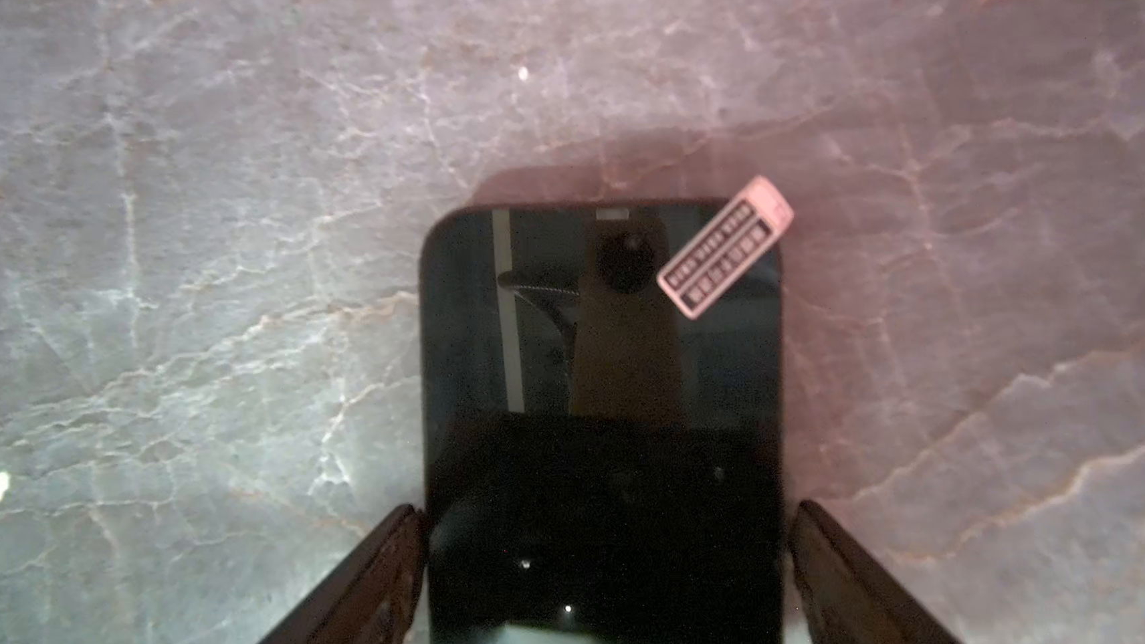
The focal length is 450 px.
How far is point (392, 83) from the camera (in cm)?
10.0
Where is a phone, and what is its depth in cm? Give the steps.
Location: (603, 408)
Opposite edges: (425, 447), (779, 444)
Apparent size = sqrt((779 - 425)^2 + (447 - 444)^2) = 354 px
Physical size ≈ 6.9 cm
Distance from the camera = focal length * physical size / apparent size = 450 * 6.9 / 354 = 8.8 cm
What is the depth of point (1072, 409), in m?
0.095
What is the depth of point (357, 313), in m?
0.100
